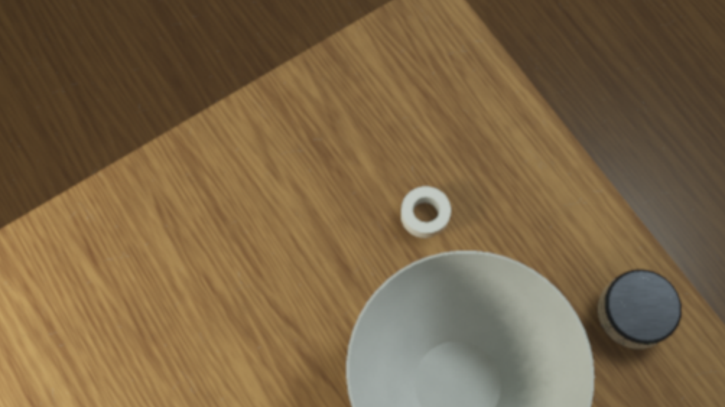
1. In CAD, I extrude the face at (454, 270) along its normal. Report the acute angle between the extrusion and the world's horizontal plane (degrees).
28
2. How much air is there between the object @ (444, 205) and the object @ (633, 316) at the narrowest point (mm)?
192
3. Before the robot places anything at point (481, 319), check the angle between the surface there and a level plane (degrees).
53
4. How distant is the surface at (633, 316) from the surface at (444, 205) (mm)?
242
